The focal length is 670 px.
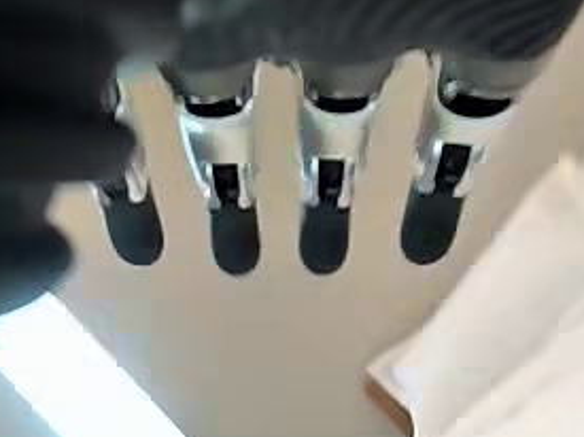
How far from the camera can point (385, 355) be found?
1445mm

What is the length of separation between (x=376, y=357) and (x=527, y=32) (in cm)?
140.1

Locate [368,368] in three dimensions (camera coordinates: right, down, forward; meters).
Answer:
(0.171, 0.329, 1.463)

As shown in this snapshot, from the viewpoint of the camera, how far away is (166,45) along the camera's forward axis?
0.07m

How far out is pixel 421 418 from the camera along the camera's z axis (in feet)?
4.10

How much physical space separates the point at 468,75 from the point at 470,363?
1159 millimetres

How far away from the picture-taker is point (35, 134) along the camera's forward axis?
6.0 centimetres

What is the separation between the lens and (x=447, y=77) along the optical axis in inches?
5.27

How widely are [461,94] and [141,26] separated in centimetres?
8.7

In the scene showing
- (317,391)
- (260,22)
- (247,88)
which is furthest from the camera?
(317,391)

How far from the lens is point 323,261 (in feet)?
0.66

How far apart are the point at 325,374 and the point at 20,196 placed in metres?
1.49

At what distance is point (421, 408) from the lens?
49.45 inches

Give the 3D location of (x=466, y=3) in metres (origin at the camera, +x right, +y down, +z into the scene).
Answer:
(0.022, -0.026, 0.095)

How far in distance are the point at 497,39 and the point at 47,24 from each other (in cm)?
6.4

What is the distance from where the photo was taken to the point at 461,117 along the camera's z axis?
14.5 cm

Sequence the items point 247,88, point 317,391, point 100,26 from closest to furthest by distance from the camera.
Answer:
point 100,26
point 247,88
point 317,391

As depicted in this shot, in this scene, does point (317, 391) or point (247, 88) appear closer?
point (247, 88)

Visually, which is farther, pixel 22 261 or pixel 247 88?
pixel 247 88

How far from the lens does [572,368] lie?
0.90 meters

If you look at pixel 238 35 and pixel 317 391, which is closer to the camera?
pixel 238 35

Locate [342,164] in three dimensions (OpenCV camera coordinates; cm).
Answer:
(1.2, -1.3, 17.3)

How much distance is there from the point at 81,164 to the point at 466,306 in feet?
4.12
